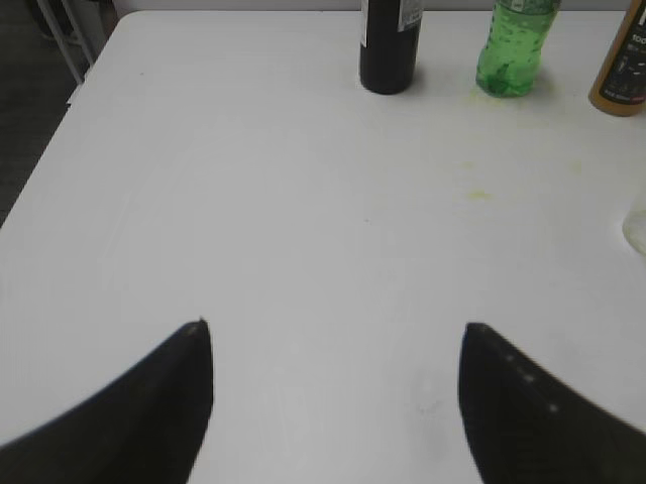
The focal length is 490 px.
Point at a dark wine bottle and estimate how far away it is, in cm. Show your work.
Location: (391, 45)
Opposite edges: (360, 45), (417, 48)
Apparent size = sqrt((417 - 360)^2 + (48 - 45)^2) = 57 px
Physical size: about 6.2 cm
Depth = focal length * physical size / apparent size = 490 * 6.2 / 57 = 53.3 cm
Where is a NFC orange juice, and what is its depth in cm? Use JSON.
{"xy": [626, 71], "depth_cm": 50.4}
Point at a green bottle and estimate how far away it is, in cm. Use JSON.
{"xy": [515, 45], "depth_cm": 51.9}
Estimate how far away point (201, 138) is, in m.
0.533
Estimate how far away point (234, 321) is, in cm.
39.5
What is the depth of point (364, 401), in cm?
35.3
